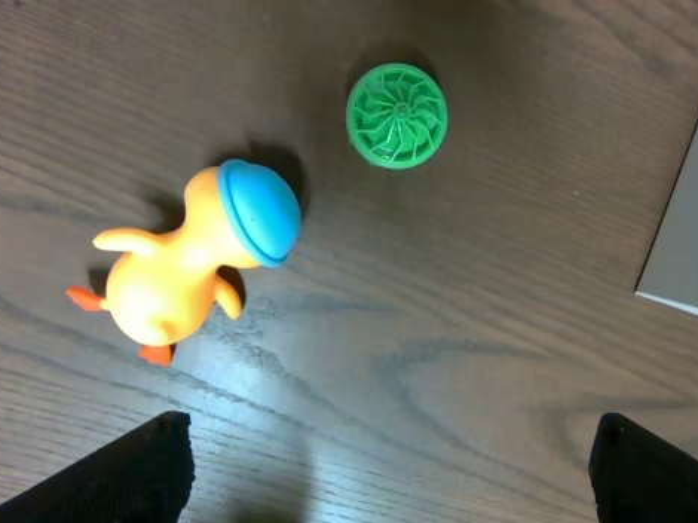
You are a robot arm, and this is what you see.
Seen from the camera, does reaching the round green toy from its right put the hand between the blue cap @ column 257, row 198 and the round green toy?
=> no
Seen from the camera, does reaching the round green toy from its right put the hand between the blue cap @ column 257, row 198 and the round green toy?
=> no
